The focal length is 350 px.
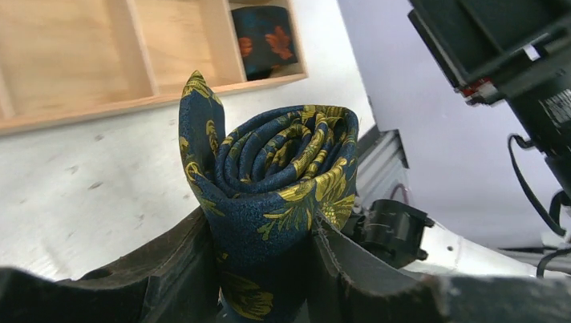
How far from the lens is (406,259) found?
1.425 feet

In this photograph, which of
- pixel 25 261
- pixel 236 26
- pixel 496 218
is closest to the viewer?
pixel 25 261

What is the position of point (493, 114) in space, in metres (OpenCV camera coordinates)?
(0.366, -0.083, 0.623)

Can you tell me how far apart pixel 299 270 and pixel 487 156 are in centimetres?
66.7

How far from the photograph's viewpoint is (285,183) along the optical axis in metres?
0.115

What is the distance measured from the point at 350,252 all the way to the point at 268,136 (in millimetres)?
63

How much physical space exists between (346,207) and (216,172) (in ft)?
0.194

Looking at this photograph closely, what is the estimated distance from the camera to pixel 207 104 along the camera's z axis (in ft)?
0.425

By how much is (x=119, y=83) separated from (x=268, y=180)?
0.280 metres

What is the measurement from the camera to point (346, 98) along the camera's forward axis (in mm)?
623

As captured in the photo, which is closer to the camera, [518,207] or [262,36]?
[262,36]

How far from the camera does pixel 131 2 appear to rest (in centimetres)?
30.3

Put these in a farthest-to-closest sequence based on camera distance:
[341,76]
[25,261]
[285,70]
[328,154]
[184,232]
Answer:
[341,76] → [285,70] → [25,261] → [328,154] → [184,232]

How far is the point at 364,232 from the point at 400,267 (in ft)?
0.203

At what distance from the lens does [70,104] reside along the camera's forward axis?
300mm

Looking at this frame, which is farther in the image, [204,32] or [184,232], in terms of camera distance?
[204,32]

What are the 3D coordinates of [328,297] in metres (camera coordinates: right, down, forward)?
(0.009, 0.028, 0.071)

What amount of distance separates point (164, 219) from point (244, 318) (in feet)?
0.857

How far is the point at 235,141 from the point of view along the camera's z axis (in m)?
0.133

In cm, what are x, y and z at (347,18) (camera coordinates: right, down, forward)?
(12.1, -28.0, 69.1)

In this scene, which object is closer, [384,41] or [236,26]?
[236,26]

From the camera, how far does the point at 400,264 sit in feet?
1.446

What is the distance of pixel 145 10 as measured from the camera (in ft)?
1.166
